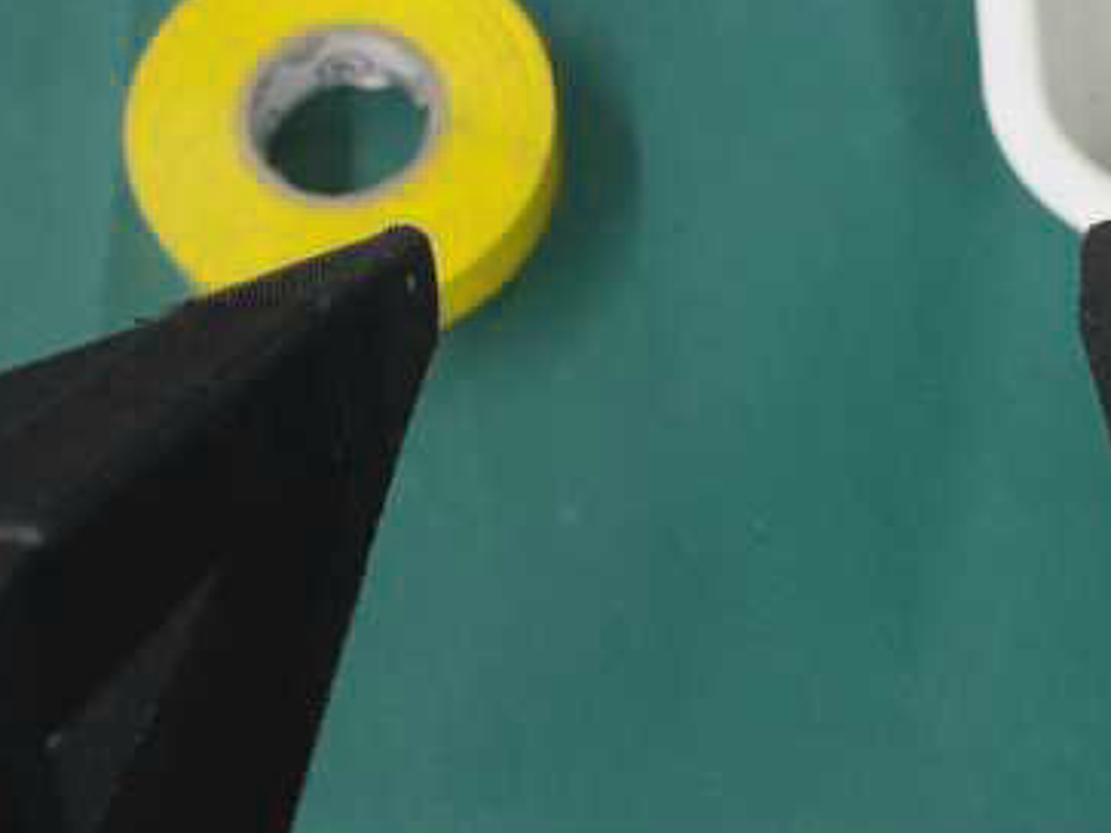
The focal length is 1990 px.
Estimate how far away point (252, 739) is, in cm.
12.1
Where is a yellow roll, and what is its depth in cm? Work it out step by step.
Position in the image: (356, 7)
Edge pixels: (133, 86), (556, 152)
Size in pixels = √((556 - 133)² + (152 - 86)²) = 428 px
Real size ≈ 7.2 cm
Distance from the camera = focal length · real size / size in pixels = 1990 · 7.2 / 428 = 33.5 cm
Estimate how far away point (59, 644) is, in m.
0.09
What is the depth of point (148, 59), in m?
0.34
